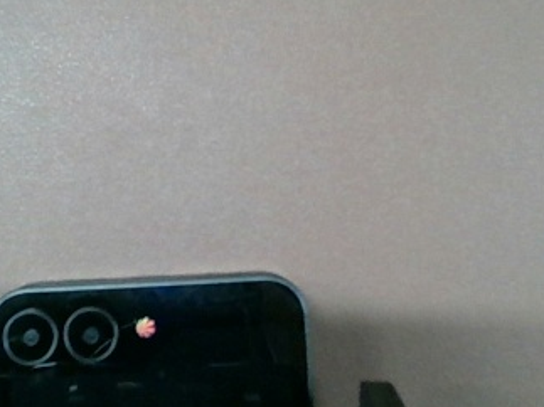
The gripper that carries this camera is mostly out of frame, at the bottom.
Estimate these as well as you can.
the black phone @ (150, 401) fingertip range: 1.5 centimeters.
